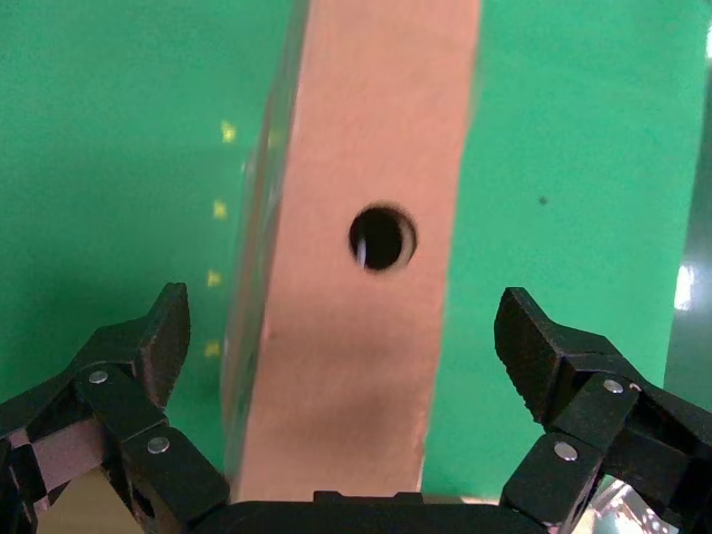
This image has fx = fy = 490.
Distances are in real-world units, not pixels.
From the spot at <60, 102> to the spot at <61, 308> it is six inches.
The camera sees the spot at <61, 308> at a depth of thirteen inches.
The distance from the camera to the spot at <60, 102> is thirteen inches.
The spot at <209, 204> sits fourteen inches from the camera.
The spot at <152, 110> is at a depth of fourteen inches.
The picture puts the spot at <29, 417> at a depth of three inches.
The spot at <561, 107> has a depth from the camera of seventeen inches.
